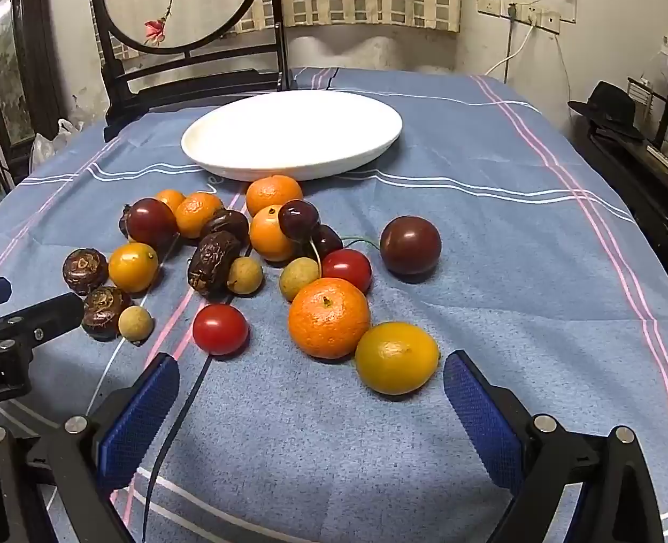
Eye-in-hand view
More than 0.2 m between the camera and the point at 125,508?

No.

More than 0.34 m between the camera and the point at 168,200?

No.

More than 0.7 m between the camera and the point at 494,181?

No.

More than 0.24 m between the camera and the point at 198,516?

No.

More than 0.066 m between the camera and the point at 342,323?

Yes.

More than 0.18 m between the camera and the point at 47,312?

No.

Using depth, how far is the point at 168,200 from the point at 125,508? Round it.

Roughly 0.23 m in a straight line.

